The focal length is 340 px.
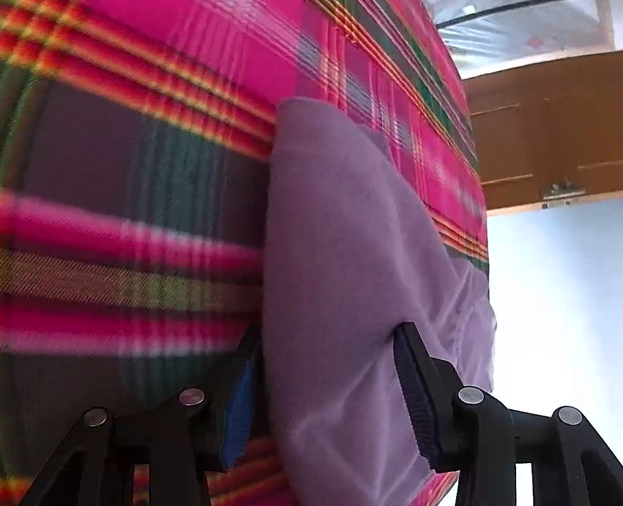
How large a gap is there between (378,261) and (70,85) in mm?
126

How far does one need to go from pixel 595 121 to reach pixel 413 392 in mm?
1606

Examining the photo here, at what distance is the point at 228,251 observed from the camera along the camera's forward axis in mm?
120

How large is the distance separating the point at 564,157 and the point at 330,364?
141.7cm

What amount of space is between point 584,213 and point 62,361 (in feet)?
5.400

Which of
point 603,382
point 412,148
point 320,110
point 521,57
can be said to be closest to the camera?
point 320,110

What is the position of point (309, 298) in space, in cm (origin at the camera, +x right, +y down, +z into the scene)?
(-0.1, 1.6, 12.0)

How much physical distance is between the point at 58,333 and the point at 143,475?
0.051 meters

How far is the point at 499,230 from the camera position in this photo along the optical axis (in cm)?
138.6

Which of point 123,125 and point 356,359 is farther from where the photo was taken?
point 356,359

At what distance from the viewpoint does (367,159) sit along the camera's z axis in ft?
0.473

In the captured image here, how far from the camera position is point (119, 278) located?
3.40 inches

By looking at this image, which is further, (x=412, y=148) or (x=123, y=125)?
(x=412, y=148)

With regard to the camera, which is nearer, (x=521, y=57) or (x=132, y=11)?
(x=132, y=11)

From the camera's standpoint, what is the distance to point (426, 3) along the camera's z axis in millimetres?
1304

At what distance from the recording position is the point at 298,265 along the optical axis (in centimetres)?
12.1

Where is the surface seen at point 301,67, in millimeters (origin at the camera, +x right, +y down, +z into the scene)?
(-7, -98, 161)

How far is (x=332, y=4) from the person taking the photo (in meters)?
0.197

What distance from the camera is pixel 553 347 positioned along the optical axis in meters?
1.093

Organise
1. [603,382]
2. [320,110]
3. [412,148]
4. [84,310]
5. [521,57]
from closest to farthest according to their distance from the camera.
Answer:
1. [84,310]
2. [320,110]
3. [412,148]
4. [603,382]
5. [521,57]

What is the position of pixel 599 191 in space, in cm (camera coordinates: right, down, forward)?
(102.4, -21.4, 87.8)

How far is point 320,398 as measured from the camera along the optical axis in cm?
11.4

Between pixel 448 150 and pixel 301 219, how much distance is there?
13.30 inches
